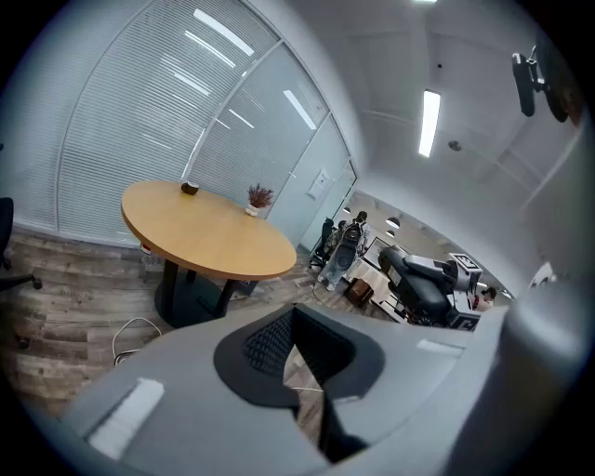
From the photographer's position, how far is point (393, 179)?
2.715 m

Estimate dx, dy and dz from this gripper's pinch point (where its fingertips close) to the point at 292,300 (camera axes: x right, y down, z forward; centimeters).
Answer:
(-5.1, 71.1, 147.0)

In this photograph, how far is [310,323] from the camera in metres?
0.084

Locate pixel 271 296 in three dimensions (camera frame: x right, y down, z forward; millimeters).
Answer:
(-265, 656, 1462)

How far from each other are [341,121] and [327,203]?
150.1 centimetres

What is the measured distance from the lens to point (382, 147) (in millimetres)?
2791

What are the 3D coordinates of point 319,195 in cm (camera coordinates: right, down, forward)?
(40.7, -71.6, 237.7)

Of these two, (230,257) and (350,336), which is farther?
(230,257)

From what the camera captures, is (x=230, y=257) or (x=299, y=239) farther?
(x=299, y=239)

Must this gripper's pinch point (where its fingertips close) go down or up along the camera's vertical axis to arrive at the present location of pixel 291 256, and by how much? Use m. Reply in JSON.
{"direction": "down", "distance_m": 0.056}

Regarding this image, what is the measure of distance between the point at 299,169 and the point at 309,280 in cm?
172.7

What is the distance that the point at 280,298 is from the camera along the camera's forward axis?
1496 mm

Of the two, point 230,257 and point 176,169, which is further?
point 176,169

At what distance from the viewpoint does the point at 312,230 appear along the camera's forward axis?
9.800 feet

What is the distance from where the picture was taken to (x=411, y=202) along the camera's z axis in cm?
251.1

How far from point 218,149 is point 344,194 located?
2.791 m

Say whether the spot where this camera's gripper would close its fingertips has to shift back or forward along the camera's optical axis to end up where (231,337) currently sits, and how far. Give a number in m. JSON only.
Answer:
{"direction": "back", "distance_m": 0.051}

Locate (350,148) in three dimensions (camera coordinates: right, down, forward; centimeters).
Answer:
(98.5, -158.8, 218.3)

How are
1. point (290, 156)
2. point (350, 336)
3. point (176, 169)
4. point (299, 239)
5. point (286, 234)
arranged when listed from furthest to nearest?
point (299, 239), point (286, 234), point (290, 156), point (176, 169), point (350, 336)

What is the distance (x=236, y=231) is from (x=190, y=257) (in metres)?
0.334

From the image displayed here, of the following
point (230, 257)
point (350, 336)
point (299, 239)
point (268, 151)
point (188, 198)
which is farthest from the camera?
point (299, 239)

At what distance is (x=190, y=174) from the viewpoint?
36.63 inches

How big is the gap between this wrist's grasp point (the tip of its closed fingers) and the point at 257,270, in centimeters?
40.2

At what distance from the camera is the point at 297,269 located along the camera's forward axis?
2.445 m

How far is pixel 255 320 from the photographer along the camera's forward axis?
78 millimetres

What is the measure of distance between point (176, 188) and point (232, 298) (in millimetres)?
987

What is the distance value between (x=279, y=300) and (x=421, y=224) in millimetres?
3248
